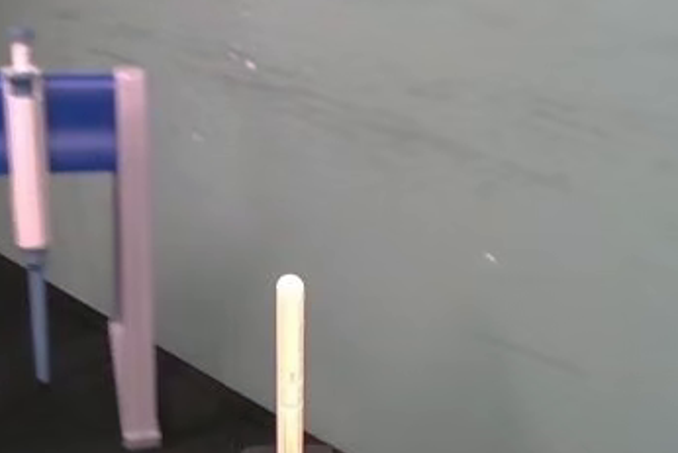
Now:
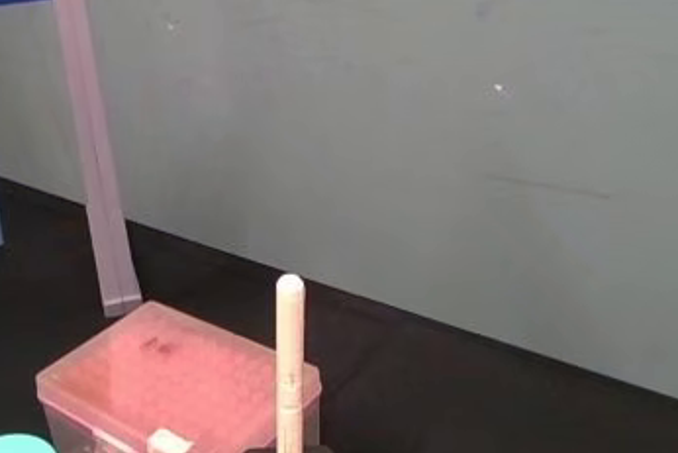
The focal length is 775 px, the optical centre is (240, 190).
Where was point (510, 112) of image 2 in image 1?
[499, 280]
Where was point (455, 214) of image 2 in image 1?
[439, 357]
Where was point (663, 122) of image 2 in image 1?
[632, 317]
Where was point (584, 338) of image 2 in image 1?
out of view
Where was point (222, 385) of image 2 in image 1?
out of view
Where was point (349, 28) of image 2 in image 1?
[364, 177]
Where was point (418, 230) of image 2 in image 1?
[403, 364]
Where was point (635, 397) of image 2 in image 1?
out of view
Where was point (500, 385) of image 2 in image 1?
out of view
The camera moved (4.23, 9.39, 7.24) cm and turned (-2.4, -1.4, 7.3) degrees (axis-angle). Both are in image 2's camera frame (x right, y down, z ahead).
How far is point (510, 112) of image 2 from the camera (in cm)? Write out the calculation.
Match in image 1: (499, 280)
Lens distortion: small
Without the rotation = (499, 280) rotated by (2.4, 1.4, -7.3) degrees = (527, 213)
Parallax in y = 213 − 112 = 101 px
Pixels from centre = 213 − 190 = 23 px
Depth = (focal length × move down − pixels from centre × move ahead) / parallax = (775 × 9.39 − 23 × 7.24) / 101 = (7277.25 − 166.52) / 101 = 7110.73 / 101 = 70.4 cm
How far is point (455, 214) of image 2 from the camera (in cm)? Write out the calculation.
Match in image 1: (439, 357)
Lens distortion: small
Without the rotation = (439, 357) rotated by (2.4, 1.4, -7.3) degrees = (475, 297)
Parallax in y = 297 − 214 = 83 px
Pixels from centre = 297 − 190 = 107 px
Depth = (focal length × move down − pixels from centre × move ahead) / parallax = (775 × 9.39 − 107 × 7.24) / 83 = (7277.25 − 774.68) / 83 = 6502.57 / 83 = 78.3 cm
